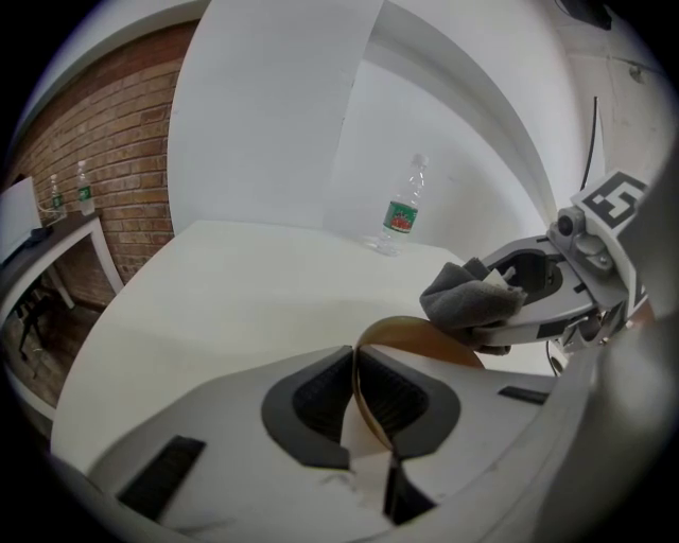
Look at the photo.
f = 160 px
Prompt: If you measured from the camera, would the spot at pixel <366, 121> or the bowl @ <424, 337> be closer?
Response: The bowl @ <424, 337>

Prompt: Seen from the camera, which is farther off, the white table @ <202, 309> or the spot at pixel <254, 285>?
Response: The spot at pixel <254, 285>

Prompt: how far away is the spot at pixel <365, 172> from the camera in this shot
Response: Approximately 49.4 cm

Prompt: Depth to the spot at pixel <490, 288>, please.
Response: Approximately 8.3 cm

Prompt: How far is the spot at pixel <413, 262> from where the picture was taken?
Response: Approximately 36.8 cm

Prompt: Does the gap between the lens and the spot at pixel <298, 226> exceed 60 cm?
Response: No

